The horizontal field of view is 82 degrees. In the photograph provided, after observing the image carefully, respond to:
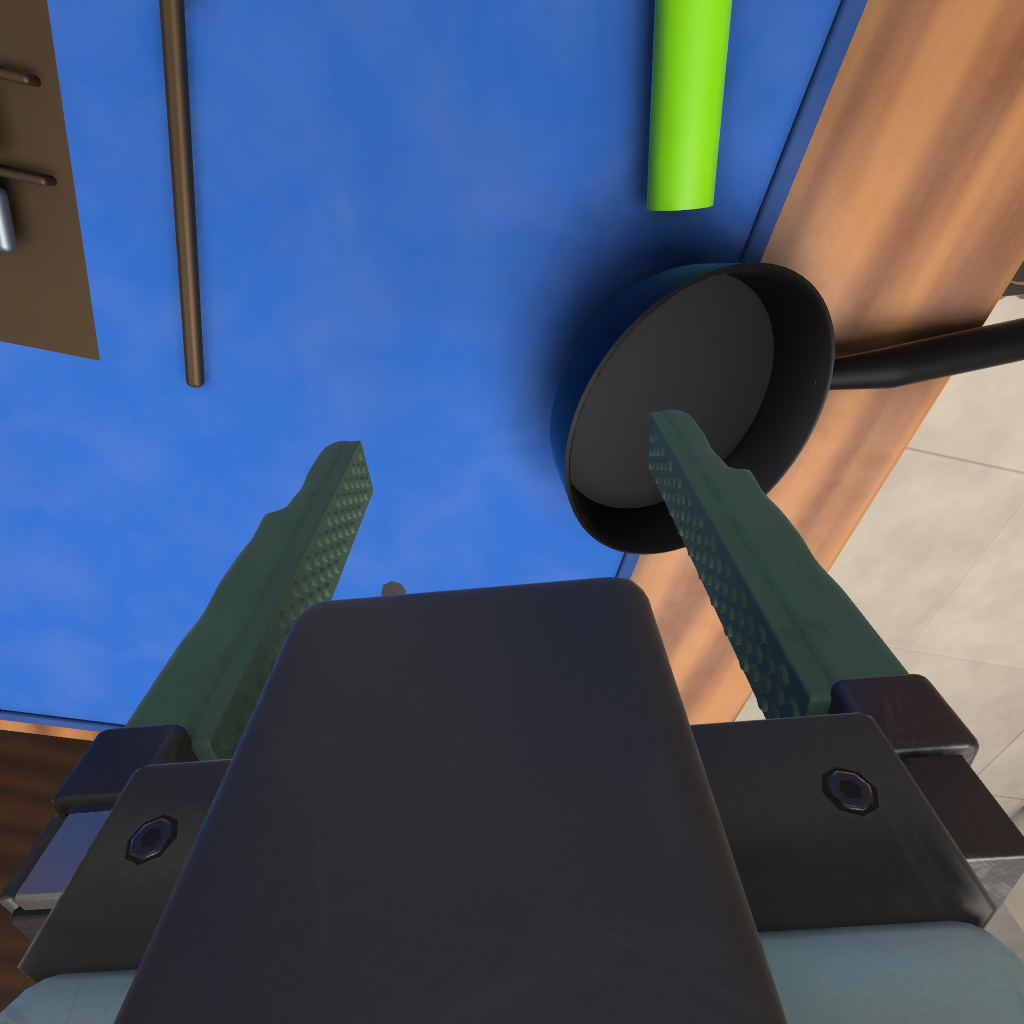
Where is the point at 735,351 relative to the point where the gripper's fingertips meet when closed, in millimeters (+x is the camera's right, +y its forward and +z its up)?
(116, 131, 65)

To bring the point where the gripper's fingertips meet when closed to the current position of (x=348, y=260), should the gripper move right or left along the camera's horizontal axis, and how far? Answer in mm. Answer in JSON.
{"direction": "left", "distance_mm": 76}

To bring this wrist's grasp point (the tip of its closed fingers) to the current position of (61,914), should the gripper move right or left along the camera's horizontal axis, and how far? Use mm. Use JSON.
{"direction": "left", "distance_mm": 39}

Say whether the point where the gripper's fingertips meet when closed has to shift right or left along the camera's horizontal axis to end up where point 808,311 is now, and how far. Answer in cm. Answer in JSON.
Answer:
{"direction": "right", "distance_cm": 14.0}

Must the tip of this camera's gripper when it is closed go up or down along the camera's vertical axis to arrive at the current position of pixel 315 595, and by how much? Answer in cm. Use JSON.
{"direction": "down", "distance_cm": 3.4}

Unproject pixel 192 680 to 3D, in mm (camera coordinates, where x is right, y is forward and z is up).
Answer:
(-49, 89, -26)

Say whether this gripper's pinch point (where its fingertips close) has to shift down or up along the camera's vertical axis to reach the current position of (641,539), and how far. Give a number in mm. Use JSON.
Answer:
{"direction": "down", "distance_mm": 32}

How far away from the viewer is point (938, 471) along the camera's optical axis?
1198mm

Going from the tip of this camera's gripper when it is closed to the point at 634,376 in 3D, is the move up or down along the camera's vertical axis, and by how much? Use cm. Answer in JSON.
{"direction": "up", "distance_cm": 4.9}

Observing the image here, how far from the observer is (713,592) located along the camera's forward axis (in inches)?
4.53

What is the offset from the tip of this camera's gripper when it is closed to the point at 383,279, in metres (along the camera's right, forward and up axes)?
(-0.060, 0.114, 0.095)

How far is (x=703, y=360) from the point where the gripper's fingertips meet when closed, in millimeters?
170

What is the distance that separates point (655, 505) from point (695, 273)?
0.459ft

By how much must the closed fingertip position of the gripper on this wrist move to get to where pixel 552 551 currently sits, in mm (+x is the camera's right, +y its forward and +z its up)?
(27, 199, -42)

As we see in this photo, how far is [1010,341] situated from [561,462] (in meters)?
0.24

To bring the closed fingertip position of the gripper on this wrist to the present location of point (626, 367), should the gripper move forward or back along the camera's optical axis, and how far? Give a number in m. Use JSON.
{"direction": "forward", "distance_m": 0.110}

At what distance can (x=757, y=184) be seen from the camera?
263mm

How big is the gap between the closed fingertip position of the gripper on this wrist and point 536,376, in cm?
15.1

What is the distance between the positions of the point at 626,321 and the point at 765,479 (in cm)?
14.4

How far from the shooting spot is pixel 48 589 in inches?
14.85
